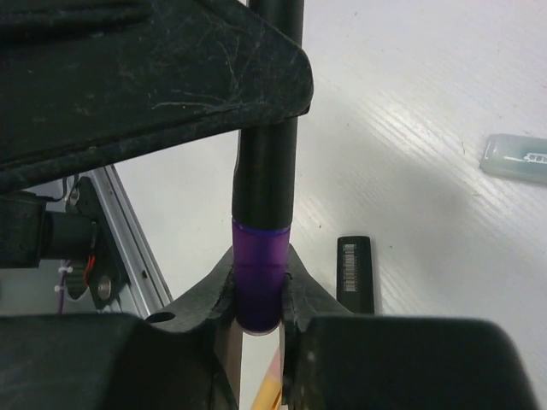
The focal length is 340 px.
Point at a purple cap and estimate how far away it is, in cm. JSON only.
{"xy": [259, 256], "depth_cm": 9.7}
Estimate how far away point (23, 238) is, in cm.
36.1
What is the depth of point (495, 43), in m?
0.208
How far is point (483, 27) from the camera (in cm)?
21.3
